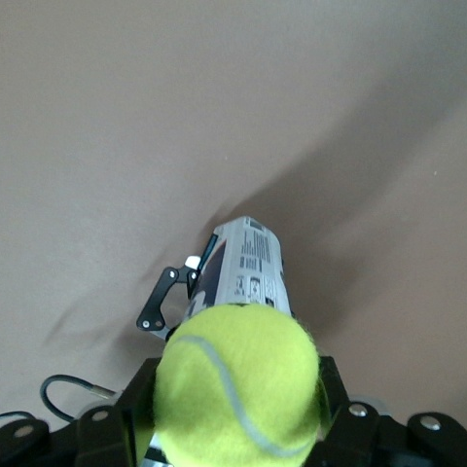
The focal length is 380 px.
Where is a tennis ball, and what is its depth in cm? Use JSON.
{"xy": [236, 404], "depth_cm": 11.2}
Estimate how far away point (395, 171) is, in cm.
35.9
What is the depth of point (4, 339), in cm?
44.3
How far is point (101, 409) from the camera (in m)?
0.11
